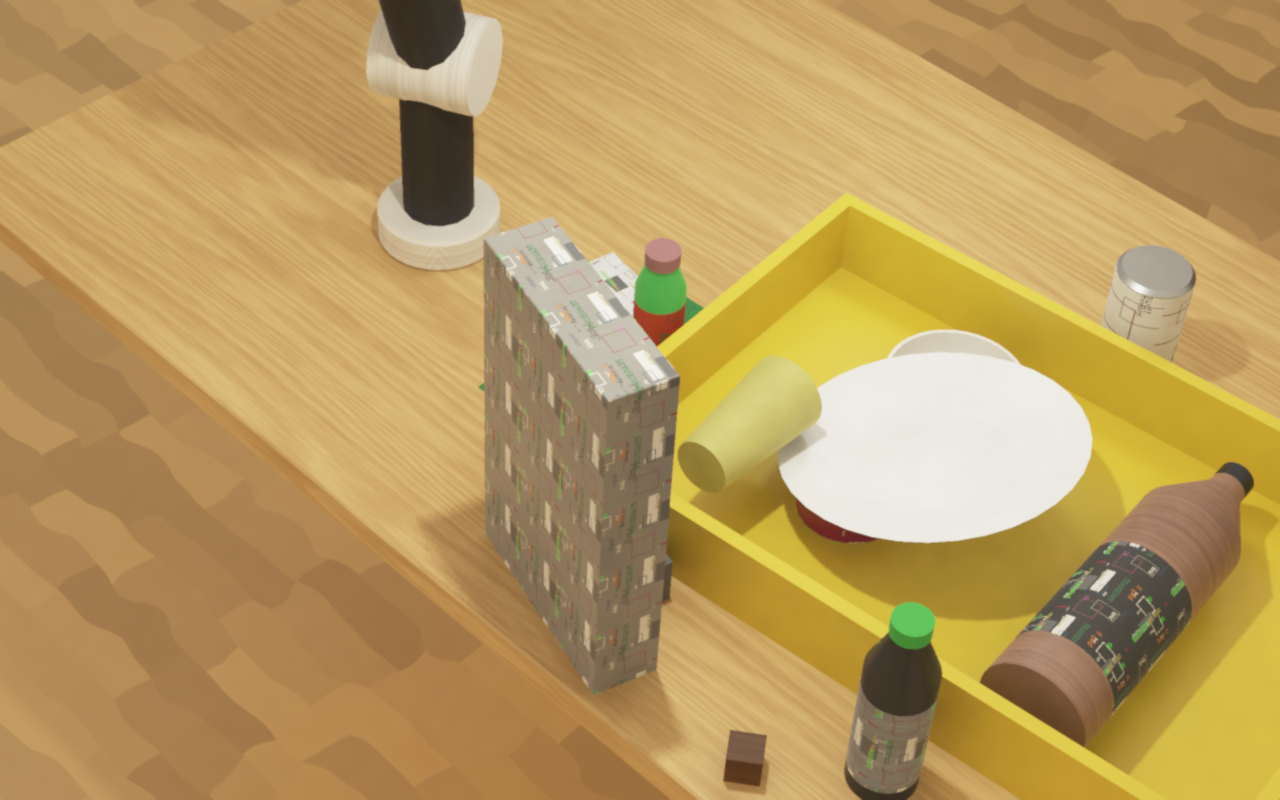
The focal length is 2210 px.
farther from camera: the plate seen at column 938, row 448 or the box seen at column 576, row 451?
the plate
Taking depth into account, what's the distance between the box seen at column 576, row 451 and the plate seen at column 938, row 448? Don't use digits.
thirty-eight centimetres
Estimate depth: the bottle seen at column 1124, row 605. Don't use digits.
one hundred sixty-one centimetres
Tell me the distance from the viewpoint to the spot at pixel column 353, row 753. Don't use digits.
two hundred thirty-six centimetres
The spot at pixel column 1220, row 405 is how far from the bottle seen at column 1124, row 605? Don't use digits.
twenty-six centimetres
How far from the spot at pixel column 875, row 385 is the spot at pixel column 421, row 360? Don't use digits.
thirty-nine centimetres
